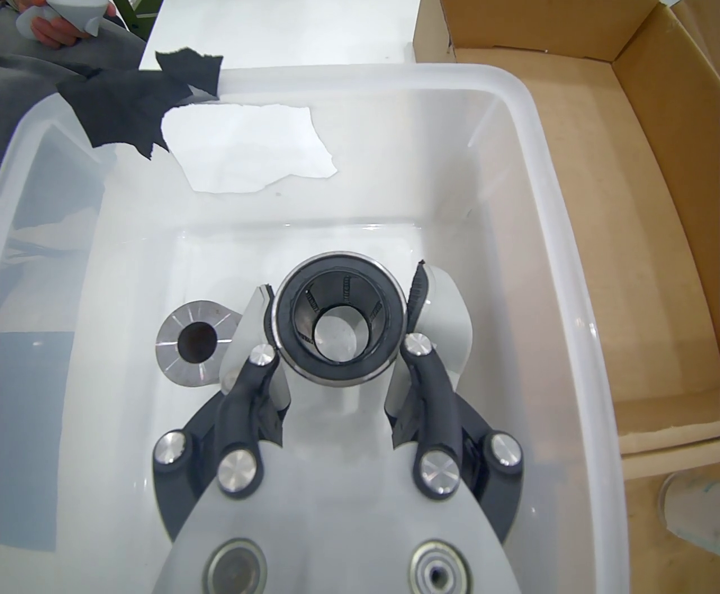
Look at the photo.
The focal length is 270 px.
<question>camera to the flat metal disc located at column 194, row 368 distance pls
[metres] Just the number.</question>
<answer>0.115</answer>
<question>I need to know which is nearer the camera, the point at column 606, row 272 or the point at column 539, row 507.</question>
<answer>point at column 539, row 507</answer>
<question>What distance is the point at column 163, row 336 from the camera at, in metres? Just the number.</question>
<answer>0.119</answer>
<question>Please report the distance between the lens and the round metal bearing located at column 340, row 323. [metres] Just the number.</question>
<answer>0.168</answer>
<question>what's the real distance the round metal bearing located at column 340, row 323 to the flat metal disc located at column 194, row 368
[metres] Just the number.</question>
<answer>0.082</answer>
<question>What's the distance to the point at column 551, row 492 from the camera position, in metres? Just the number.</question>
<answer>0.076</answer>
